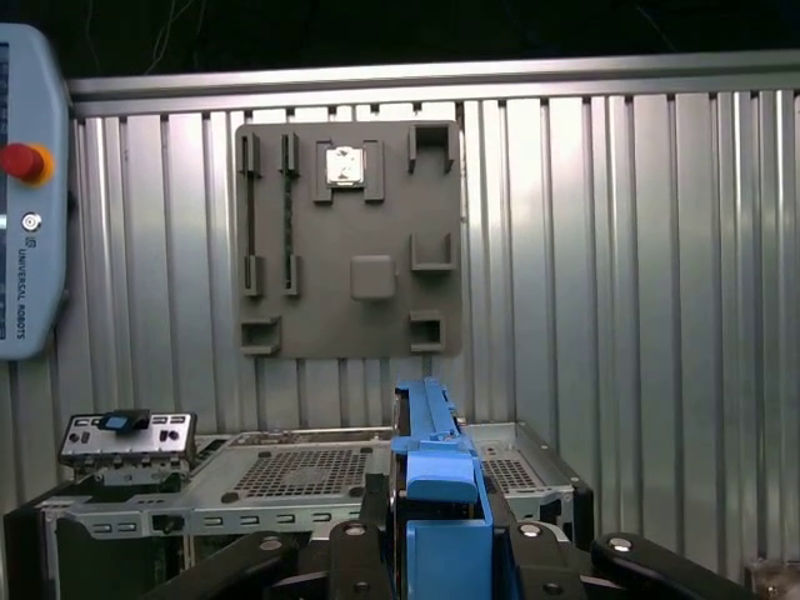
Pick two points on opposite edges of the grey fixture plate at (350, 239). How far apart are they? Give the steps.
Real size ≈ 21.7 cm
Opposite edges: (347, 121), (347, 356)
Size in pixels = 356 - 121 = 235 px
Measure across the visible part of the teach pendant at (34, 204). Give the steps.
Real size ≈ 28.7 cm
Opposite edges: (34, 355), (35, 29)
Size in pixels = sqrt((35 - 34)^2 + (355 - 29)^2) = 326 px
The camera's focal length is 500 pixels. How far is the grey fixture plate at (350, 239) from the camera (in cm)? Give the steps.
Distance = focal length * real size / size in pixels = 500 * 21.7 / 235 = 46.2 cm
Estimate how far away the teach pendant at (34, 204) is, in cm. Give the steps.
Distance = focal length * real size / size in pixels = 500 * 28.7 / 326 = 44.0 cm
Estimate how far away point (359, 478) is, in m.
0.339
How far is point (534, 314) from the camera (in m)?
0.468
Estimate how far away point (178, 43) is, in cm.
128.5
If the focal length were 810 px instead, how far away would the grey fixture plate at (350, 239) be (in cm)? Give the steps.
Distance = focal length * real size / size in pixels = 810 * 21.7 / 235 = 74.8 cm
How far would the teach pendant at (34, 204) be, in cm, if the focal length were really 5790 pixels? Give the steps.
Distance = focal length * real size / size in pixels = 5790 * 28.7 / 326 = 509.7 cm
